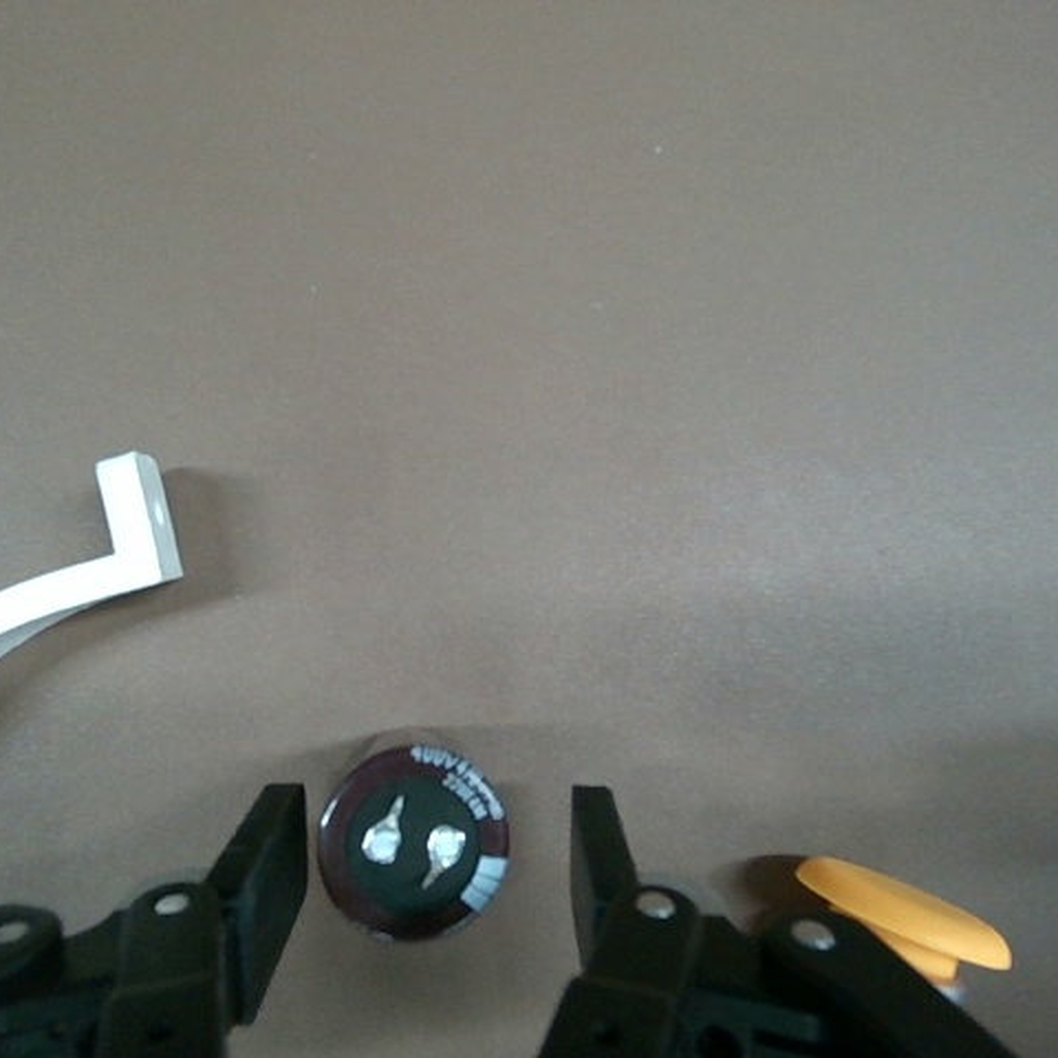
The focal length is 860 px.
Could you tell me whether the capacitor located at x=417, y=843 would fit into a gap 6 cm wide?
yes
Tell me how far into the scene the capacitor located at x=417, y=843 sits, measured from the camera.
13.3 cm
